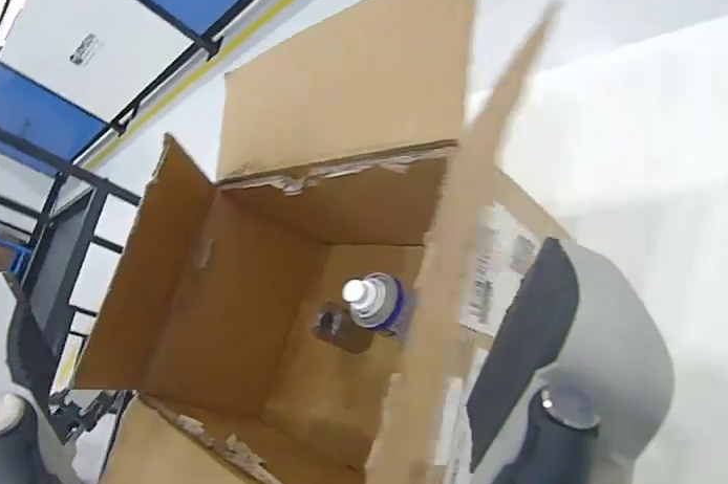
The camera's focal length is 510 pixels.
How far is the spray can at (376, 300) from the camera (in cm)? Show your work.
Physical span ~ 4.9 cm
Edge pixels: (370, 329), (382, 274)
Apparent span = sqrt((382 - 370)**2 + (329 - 274)**2) = 56 px
Distance = focal length * physical span / apparent span = 510 * 4.9 / 56 = 44.6 cm
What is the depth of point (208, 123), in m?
2.602
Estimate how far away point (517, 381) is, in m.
0.079
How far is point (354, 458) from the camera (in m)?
0.444
